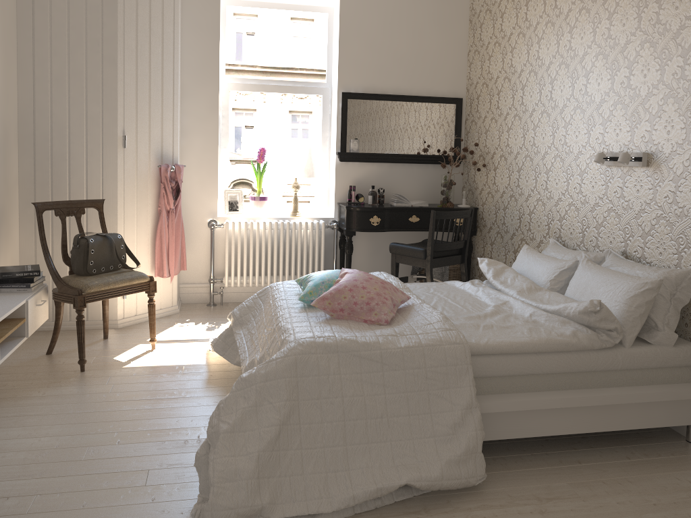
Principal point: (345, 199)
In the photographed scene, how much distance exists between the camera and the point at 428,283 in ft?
11.4

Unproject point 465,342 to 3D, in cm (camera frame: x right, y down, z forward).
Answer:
(46, 56, 230)

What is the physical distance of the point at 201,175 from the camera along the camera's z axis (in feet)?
15.5

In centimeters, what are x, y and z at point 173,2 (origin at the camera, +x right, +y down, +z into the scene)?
(-124, -142, 429)

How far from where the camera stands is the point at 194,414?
2.75m

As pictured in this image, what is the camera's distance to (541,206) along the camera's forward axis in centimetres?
390

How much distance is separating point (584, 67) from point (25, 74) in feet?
11.3

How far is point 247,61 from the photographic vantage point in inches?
197

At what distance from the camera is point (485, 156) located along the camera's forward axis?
4.73 m

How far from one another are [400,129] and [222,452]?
3.48 meters

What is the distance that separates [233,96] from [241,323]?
93.9 inches

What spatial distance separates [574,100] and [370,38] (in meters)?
1.94

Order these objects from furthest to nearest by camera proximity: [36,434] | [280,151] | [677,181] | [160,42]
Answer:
[280,151]
[160,42]
[677,181]
[36,434]

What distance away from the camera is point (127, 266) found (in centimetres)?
356

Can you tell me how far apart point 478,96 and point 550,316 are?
2.63m

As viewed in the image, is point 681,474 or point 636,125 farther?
point 636,125

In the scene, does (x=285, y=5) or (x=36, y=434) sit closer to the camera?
(x=36, y=434)

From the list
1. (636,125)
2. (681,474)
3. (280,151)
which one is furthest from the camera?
(280,151)

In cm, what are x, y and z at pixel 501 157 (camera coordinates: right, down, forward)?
(117, -31, 446)

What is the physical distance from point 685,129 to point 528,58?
157 cm

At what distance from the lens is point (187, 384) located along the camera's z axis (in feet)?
10.2

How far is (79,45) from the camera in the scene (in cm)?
387

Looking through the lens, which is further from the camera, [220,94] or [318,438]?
[220,94]
